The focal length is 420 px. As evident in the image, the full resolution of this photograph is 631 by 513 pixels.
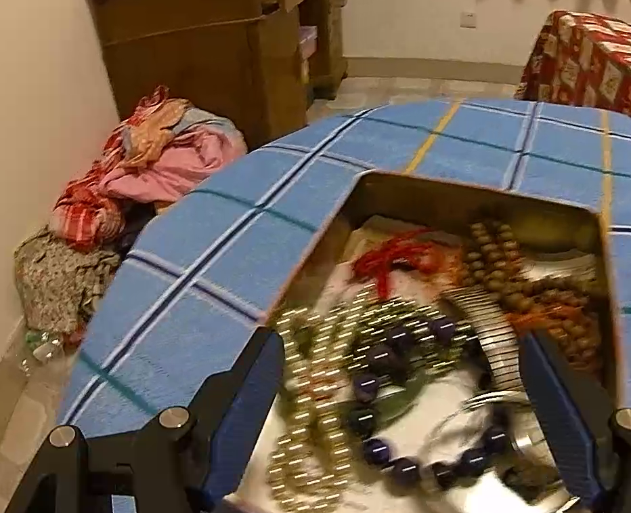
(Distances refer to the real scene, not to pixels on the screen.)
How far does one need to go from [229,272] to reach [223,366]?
0.07 meters

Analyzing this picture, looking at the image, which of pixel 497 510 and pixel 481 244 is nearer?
pixel 497 510

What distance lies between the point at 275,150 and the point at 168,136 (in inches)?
32.46

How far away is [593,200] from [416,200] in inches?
5.71

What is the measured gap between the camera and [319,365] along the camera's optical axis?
0.547 feet

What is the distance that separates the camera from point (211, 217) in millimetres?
286

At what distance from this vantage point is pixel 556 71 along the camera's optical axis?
0.98 meters

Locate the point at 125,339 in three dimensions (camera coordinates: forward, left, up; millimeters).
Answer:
(214, 108, -47)

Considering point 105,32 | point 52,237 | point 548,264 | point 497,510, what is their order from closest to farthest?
1. point 497,510
2. point 548,264
3. point 52,237
4. point 105,32

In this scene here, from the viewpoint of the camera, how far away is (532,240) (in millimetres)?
226

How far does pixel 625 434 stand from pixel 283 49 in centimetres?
126.9

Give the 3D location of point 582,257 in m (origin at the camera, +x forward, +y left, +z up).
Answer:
(0.207, -0.154, -0.003)

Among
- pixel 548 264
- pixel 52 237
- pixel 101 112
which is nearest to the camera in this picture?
pixel 548 264

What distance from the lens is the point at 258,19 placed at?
957 millimetres

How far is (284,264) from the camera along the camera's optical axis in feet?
0.81

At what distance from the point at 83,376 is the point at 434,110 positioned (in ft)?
1.22

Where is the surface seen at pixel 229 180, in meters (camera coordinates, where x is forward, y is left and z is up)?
(0.319, 0.068, 0.058)

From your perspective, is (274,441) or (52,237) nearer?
(274,441)

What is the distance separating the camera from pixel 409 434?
0.17m

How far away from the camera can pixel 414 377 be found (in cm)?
17.0

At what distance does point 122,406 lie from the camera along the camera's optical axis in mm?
183

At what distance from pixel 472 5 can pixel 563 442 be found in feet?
7.27

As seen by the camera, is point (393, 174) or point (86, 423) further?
point (393, 174)
